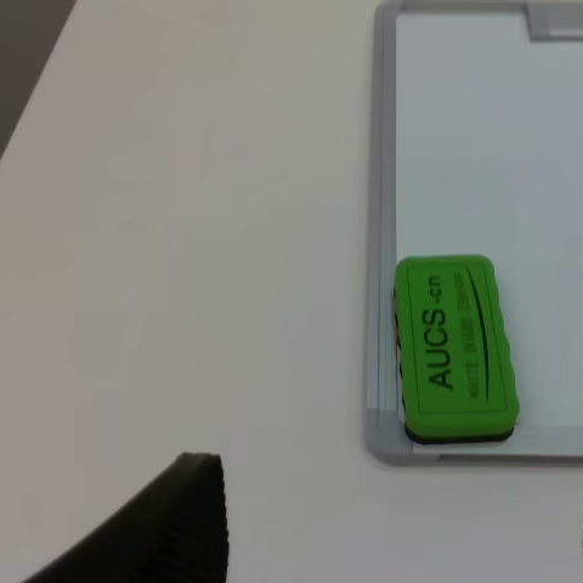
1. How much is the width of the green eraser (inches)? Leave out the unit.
2.3
